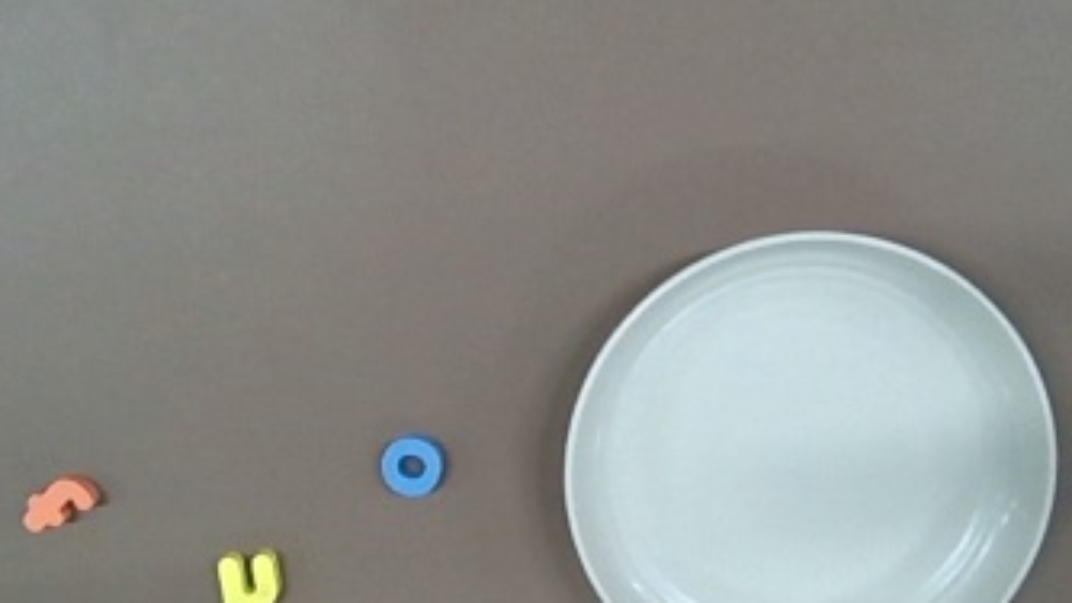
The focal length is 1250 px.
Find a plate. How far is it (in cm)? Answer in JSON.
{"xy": [813, 447], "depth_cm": 51.8}
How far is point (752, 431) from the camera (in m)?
0.517
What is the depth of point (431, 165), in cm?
49.9
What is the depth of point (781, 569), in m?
0.528
